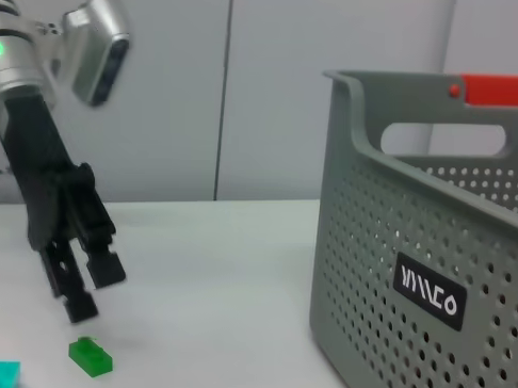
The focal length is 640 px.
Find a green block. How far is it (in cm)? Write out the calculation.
Location: (91, 354)
Endpoints: (81, 368), (100, 347)
Size in the image = √((100 - 81)² + (368 - 347)²) = 28 px
Real size ≈ 2.0 cm
Distance = focal length · real size / size in the image = 640 · 2.0 / 28 = 45.7 cm
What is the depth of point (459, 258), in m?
0.30
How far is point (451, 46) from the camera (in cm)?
79.2
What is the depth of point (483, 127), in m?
0.80
